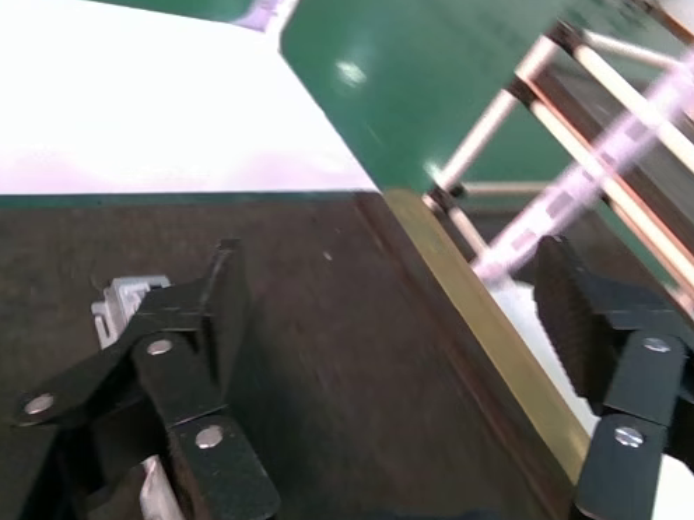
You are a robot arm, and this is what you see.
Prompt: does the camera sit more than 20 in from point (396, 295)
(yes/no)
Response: No

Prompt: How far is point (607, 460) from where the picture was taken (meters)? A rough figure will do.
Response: 0.09 m

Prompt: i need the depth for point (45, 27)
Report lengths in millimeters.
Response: 559 mm

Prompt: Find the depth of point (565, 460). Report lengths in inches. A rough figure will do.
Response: 14 in

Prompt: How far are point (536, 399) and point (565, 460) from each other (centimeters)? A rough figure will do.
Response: 4 cm

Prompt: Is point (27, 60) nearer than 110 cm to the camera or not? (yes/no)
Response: Yes

